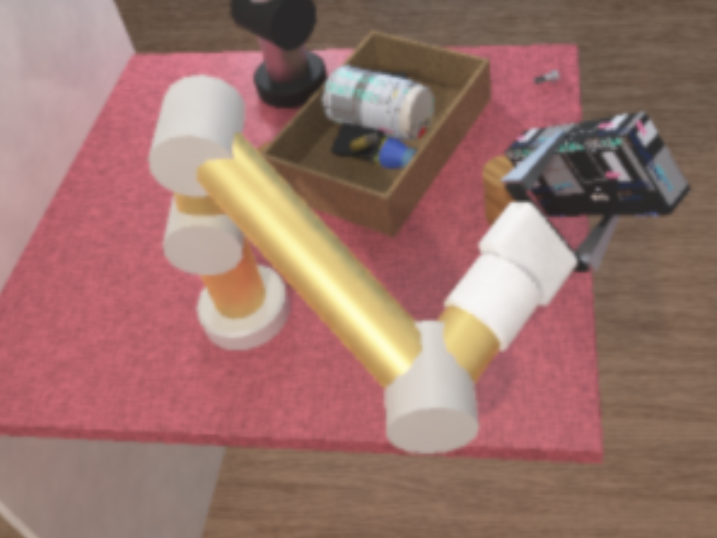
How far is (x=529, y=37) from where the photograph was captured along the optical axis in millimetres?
2736

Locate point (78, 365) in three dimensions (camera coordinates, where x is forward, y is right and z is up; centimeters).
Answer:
(104.6, -33.2, -11.2)

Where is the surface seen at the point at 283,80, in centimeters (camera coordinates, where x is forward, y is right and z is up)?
(127.0, -11.5, 28.9)

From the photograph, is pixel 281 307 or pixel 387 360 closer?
pixel 387 360

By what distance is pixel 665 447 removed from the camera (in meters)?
1.799

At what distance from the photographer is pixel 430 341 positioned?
30.10 inches

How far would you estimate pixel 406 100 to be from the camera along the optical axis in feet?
3.586

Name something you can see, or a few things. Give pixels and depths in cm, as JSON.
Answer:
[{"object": "jar", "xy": [377, 102], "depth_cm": 110.8}, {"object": "box", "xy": [604, 170], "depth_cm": 81.0}]

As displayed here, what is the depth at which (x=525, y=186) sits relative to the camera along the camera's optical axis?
80.6cm

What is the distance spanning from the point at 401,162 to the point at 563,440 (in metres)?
0.434

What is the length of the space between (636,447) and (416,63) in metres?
1.020

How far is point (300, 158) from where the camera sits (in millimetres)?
1200

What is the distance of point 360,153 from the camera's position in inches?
44.26

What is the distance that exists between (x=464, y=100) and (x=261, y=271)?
370 mm

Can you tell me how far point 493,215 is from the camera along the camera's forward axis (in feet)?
3.465

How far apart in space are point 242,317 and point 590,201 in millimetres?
422
